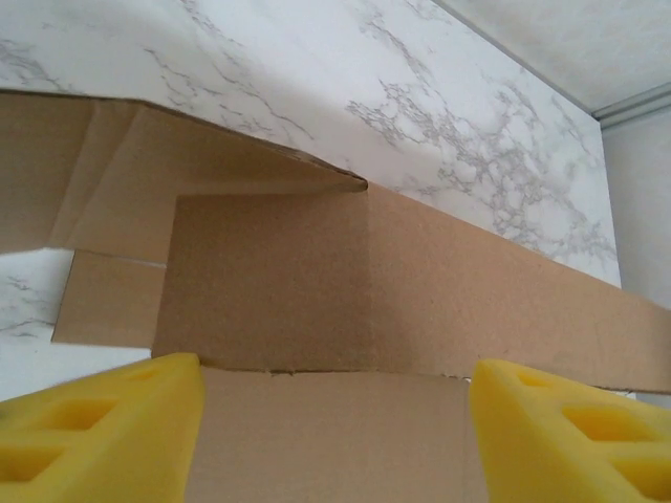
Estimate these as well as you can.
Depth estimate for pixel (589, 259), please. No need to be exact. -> about 0.59 metres
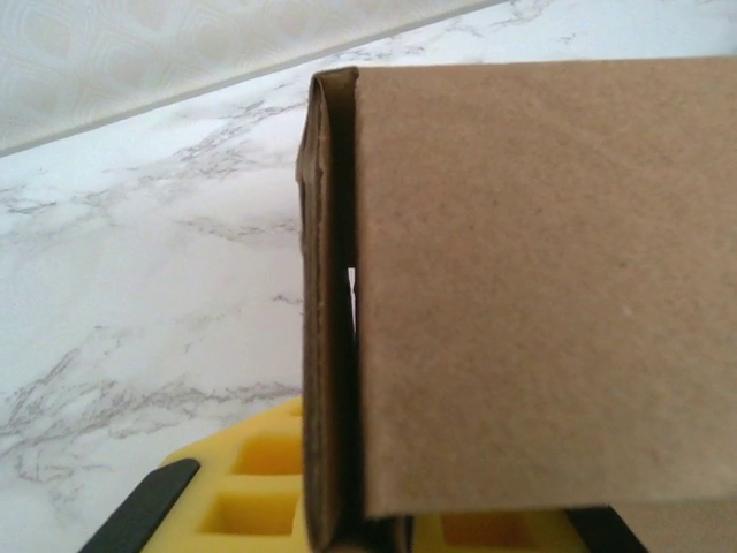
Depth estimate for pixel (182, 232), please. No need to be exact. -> about 0.26 metres
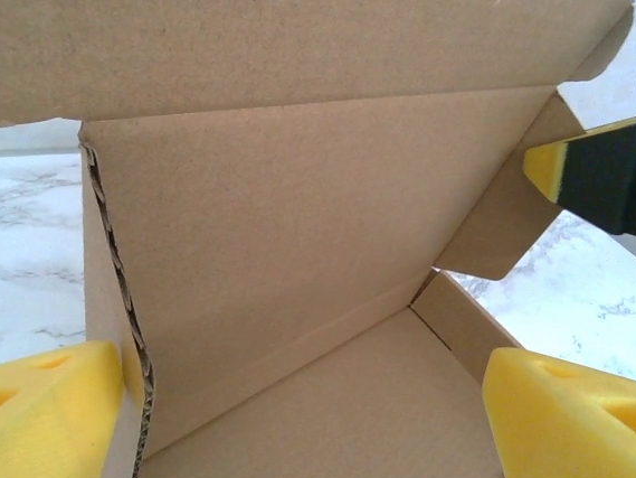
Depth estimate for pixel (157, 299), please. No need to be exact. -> about 0.13 metres
